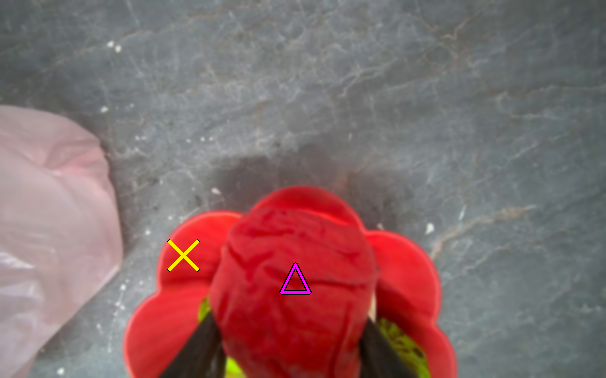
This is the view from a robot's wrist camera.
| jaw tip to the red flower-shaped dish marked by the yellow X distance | 10.9 centimeters |
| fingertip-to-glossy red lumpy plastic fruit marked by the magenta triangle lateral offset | Right 0.3 centimeters |
